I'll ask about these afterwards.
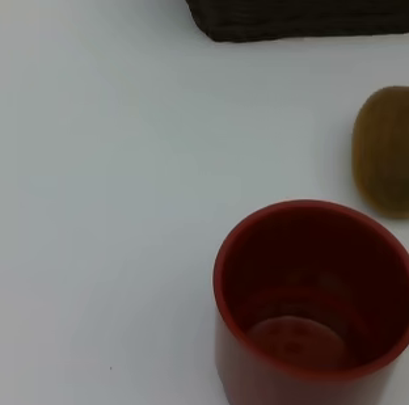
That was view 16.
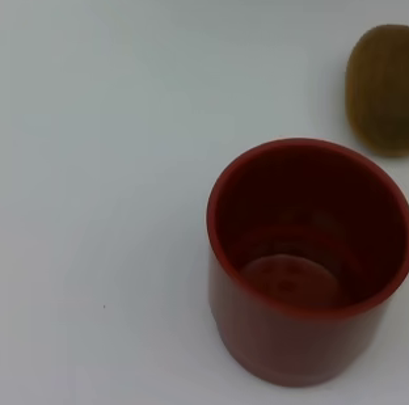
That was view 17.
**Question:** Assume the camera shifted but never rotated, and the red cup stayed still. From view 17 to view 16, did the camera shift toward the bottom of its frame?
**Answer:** no

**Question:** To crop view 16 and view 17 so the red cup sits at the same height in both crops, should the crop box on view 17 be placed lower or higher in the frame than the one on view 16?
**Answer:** higher

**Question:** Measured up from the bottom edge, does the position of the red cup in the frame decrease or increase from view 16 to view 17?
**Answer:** increase

